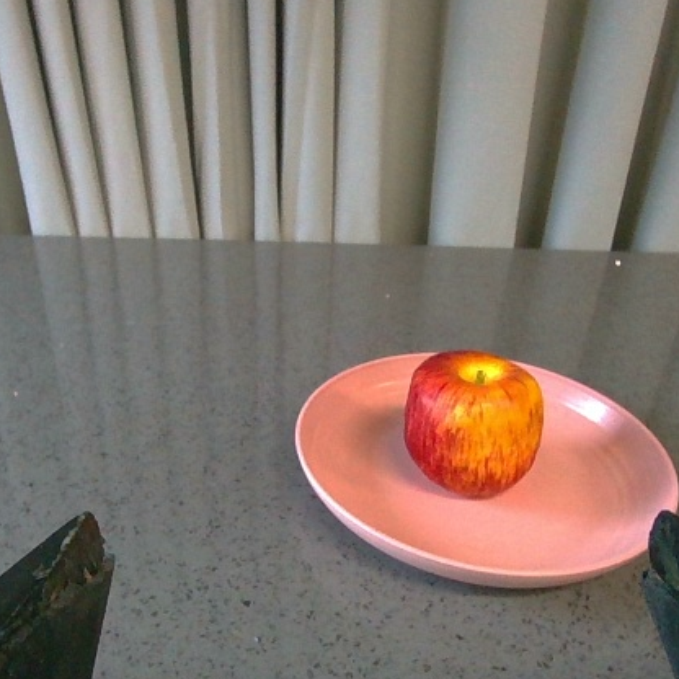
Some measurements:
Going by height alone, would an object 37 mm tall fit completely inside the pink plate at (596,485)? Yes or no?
no

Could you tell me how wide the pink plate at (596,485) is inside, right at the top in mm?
185 mm

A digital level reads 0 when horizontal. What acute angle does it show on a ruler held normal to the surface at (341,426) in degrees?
55°

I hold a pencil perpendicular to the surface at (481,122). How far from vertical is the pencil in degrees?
85°

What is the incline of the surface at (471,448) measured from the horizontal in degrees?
86°

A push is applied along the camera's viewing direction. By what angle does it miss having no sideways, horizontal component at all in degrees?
65°

